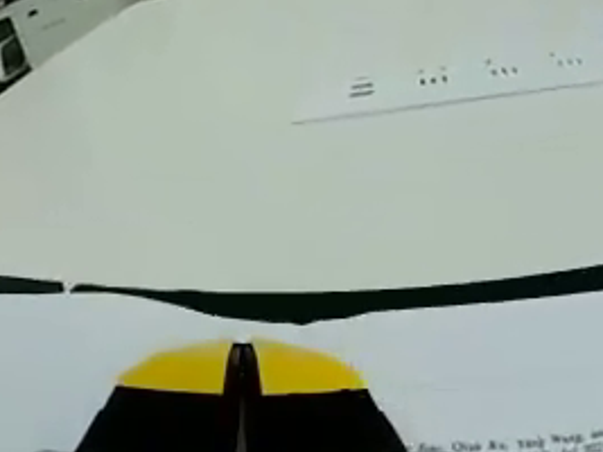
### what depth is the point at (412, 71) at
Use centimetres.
27 cm

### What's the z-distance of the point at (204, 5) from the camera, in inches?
24 in

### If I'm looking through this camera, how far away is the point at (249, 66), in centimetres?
35 cm

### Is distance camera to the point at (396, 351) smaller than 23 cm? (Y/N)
Y

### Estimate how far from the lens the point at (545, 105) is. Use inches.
8 in

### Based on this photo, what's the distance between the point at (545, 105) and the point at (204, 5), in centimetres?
53 cm

